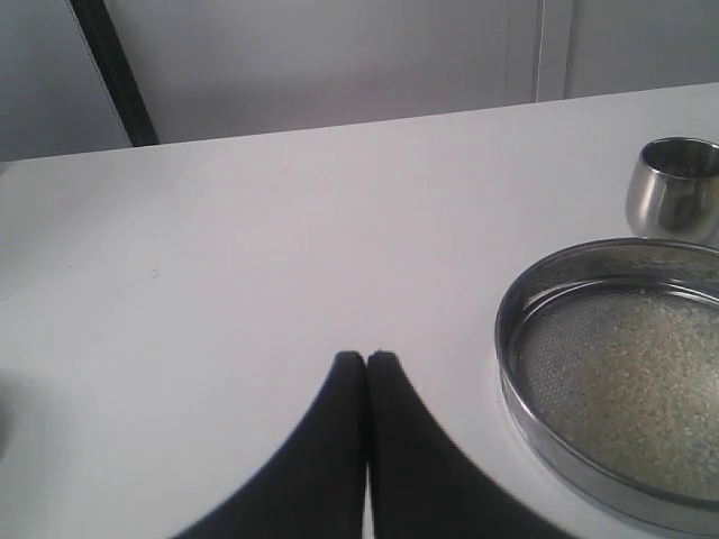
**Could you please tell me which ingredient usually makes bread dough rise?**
Yeast

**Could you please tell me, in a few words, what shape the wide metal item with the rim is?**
Round and shallow

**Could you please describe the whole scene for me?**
A pale, mostly empty table stands in front of a plain grey background. On the right are a wide, round metal item with a raised rim and, behind it, a small shiny metal cup. The dark tips of a gripper reach in from the bottom of the photo.

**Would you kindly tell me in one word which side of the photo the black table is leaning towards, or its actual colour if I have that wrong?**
White

**Which would the camera see as farther away: the spot at pixel 499,194 or the cup at 674,186?**
the spot at pixel 499,194

**Which is closest to the camera between the spot at pixel 652,230 and the sieve at 629,376?**
the sieve at 629,376

